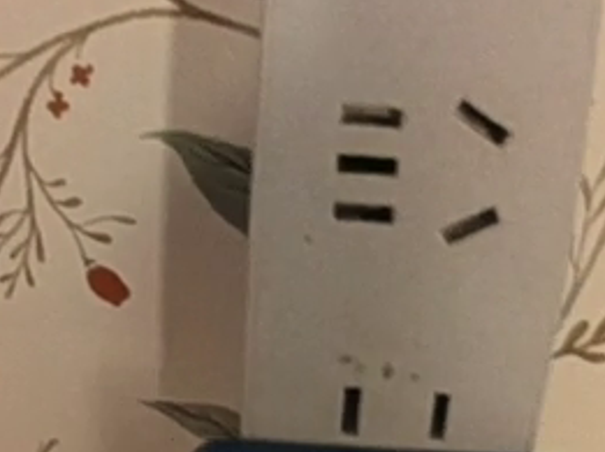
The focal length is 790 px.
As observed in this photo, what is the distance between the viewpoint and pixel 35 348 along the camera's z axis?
0.138 meters

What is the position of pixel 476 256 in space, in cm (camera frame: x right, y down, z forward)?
(2.3, 0.4, 10.4)

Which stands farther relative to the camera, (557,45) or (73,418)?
(73,418)

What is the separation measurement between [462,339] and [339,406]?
20mm

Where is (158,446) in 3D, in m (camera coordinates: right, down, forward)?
(-0.027, 0.041, 0.142)

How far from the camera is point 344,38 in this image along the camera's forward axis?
0.098 metres

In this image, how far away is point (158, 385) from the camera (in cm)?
13.9

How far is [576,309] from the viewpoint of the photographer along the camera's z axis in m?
0.134

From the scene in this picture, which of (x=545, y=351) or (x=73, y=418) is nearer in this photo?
(x=545, y=351)

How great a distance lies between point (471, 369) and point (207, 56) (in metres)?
0.064

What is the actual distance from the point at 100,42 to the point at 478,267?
2.77 inches

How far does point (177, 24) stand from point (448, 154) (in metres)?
0.051

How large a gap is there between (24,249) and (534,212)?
0.086 meters

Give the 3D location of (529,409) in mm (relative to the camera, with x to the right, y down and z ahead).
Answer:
(33, 26, 108)

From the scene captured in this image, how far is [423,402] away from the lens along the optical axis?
10.8 cm

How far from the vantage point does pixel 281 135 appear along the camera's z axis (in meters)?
0.101

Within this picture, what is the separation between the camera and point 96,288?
0.135 metres

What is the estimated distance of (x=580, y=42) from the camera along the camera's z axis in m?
0.097

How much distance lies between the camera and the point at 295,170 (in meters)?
0.102
